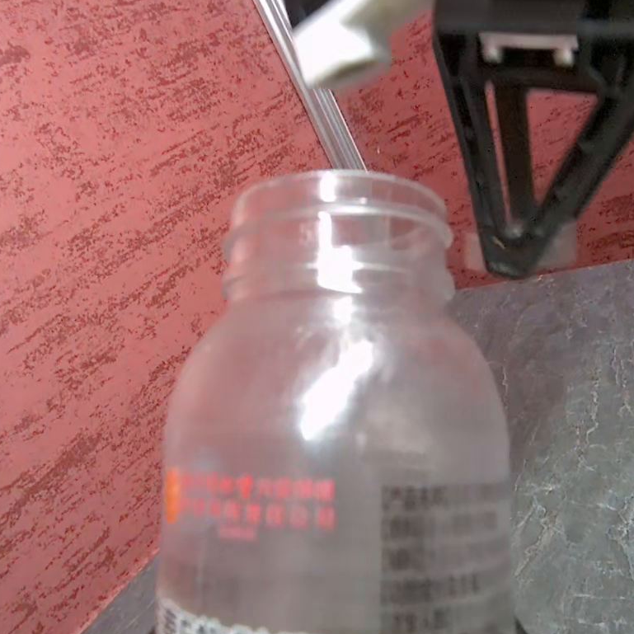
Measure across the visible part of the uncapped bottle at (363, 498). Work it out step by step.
Physical size ≈ 4.5 cm
Edge pixels: (163, 498), (511, 498)
Size in the image = 511 − 163 = 348 px
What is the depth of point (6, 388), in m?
0.518
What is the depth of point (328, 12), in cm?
21.3
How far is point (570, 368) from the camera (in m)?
0.486
